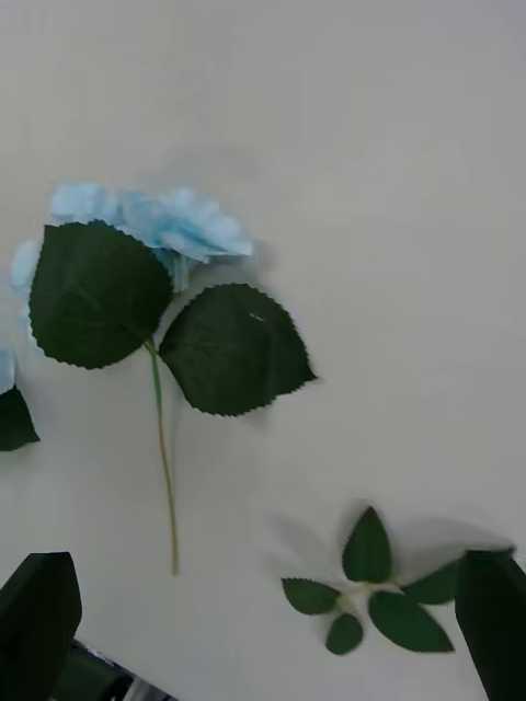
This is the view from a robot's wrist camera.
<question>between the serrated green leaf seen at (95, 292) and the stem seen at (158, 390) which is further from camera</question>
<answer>My answer is the stem.</answer>
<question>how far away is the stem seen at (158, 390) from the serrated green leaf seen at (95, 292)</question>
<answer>roughly 11.0 centimeters</answer>
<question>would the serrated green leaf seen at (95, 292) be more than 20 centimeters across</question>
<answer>No.</answer>
